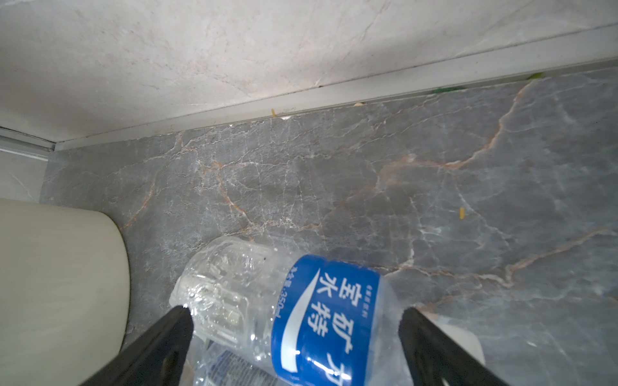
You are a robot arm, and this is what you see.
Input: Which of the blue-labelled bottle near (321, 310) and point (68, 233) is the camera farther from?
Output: Point (68, 233)
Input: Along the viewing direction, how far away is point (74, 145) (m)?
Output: About 0.392 metres
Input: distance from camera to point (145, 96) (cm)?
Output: About 24.8 centimetres
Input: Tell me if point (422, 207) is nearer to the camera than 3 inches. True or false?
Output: False
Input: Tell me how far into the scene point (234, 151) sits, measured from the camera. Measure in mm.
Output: About 217 millimetres
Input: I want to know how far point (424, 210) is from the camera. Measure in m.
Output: About 0.141 metres
